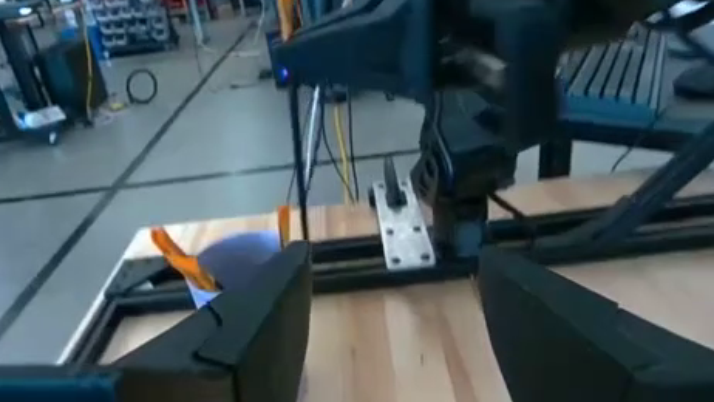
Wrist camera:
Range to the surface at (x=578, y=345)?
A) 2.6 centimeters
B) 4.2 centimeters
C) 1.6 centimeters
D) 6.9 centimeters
D
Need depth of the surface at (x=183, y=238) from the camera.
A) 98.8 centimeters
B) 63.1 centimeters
B
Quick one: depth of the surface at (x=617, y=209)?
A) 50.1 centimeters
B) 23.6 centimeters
A
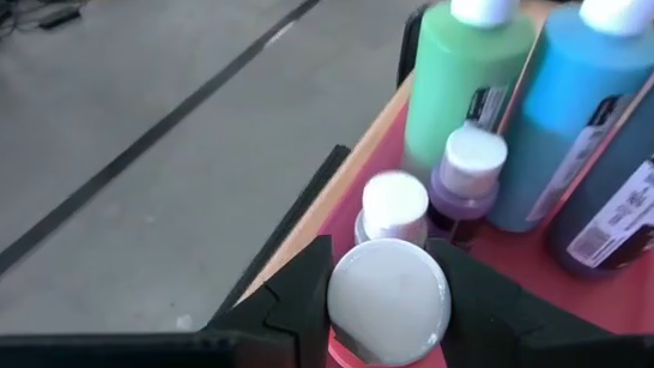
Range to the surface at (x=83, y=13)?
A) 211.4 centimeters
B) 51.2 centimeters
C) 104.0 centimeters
A
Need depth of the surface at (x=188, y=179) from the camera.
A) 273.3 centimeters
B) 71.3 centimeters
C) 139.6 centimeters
C
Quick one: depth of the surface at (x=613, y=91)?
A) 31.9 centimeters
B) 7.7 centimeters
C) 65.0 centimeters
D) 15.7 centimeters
D
